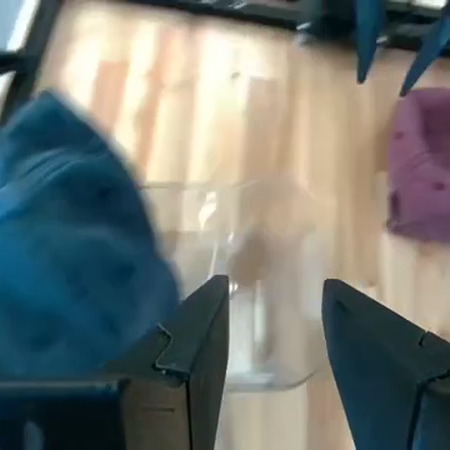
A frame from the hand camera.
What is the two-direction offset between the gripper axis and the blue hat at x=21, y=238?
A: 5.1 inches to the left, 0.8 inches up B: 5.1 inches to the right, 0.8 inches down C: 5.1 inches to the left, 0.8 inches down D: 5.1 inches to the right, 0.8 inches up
C
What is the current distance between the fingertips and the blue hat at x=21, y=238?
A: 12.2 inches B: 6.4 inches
B
